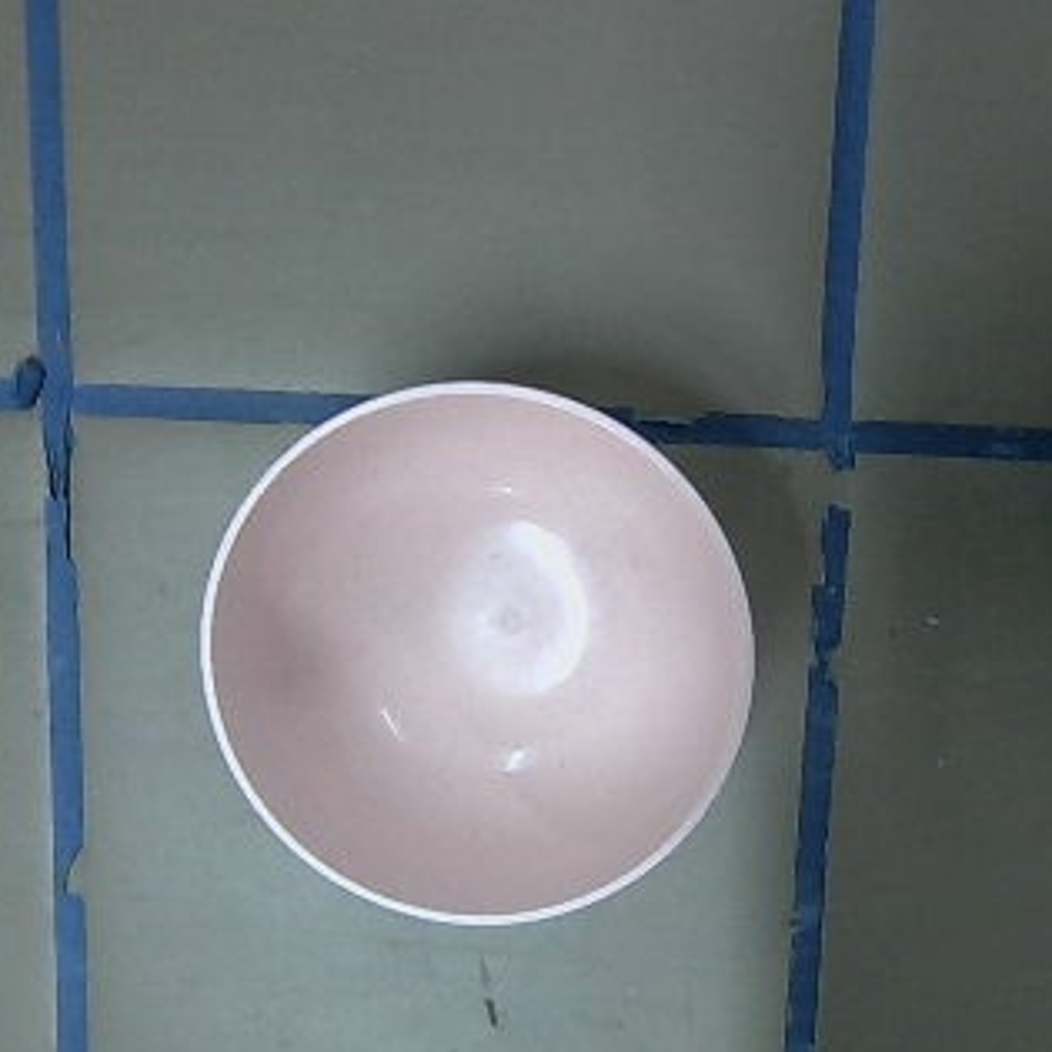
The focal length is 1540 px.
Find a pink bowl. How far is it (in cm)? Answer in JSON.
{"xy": [479, 646], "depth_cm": 47.7}
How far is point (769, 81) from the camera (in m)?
0.455
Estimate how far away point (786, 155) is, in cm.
45.9
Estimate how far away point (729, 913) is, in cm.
50.3
